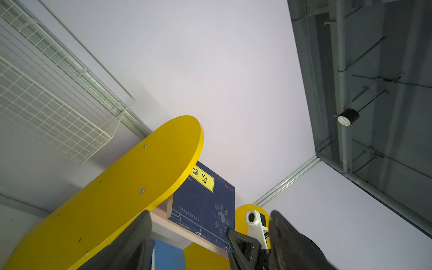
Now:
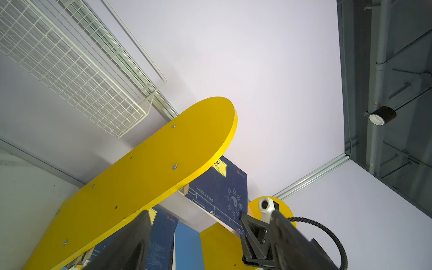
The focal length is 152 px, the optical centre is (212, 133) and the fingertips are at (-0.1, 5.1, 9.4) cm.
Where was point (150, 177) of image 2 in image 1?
[117, 203]
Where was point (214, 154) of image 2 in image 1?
[181, 174]
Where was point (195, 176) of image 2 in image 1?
[162, 199]
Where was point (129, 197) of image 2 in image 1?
[94, 227]
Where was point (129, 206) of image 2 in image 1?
[93, 238]
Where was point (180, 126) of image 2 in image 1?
[151, 146]
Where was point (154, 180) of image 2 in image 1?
[122, 207]
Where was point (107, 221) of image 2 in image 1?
[69, 257]
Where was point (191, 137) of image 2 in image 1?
[159, 158]
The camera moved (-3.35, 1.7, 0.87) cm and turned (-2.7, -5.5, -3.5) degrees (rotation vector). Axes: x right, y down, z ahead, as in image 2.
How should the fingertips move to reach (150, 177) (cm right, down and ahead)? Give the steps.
Same point in image 1: (117, 203)
Lens distortion: small
Corrected for the turn = (117, 203) rotated by (2.7, 5.5, 3.5) degrees = (134, 186)
Parallax in x = 134 - 150 = -16 px
Pixels from centre = 134 - 212 = -78 px
Depth = (focal length × move right - pixels from centre × move ahead) / parallax = (152 × (-3.35) - (-78) × 0.87) / (-16) = (-509.2 - (-67.86)) / (-16) = -441.34 / (-16) = 27.6 cm
Right of the camera ≈ -11.2 cm
Down from the camera ≈ 7.6 cm
Offset = (right, down, depth) - fingertips = (-11.2, 7.6, 27.6) - (-0.1, 5.1, 9.4) = (-11.1, 2.5, 18.2) cm
Would closing now pinch that exact spot? no
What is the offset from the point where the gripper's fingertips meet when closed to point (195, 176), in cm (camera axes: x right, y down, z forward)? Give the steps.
Same point in image 1: (162, 199)
Lens distortion: small
Corrected for the turn = (162, 199) rotated by (2.7, 5.5, 3.5) degrees = (175, 186)
Parallax in x = 175 - 195 = -20 px
Pixels from centre = 175 - 212 = -37 px
Depth = (focal length × move right - pixels from centre × move ahead) / parallax = (152 × (-3.35) - (-37) × 0.87) / (-20) = (-509.2 - (-32.19)) / (-20) = -477.01 / (-20) = 23.9 cm
Right of the camera ≈ -2.6 cm
Down from the camera ≈ 6.4 cm
Offset = (right, down, depth) - fingertips = (-2.6, 6.4, 23.9) - (-0.1, 5.1, 9.4) = (-2.5, 1.3, 14.5) cm
Would closing now pinch that exact spot? no
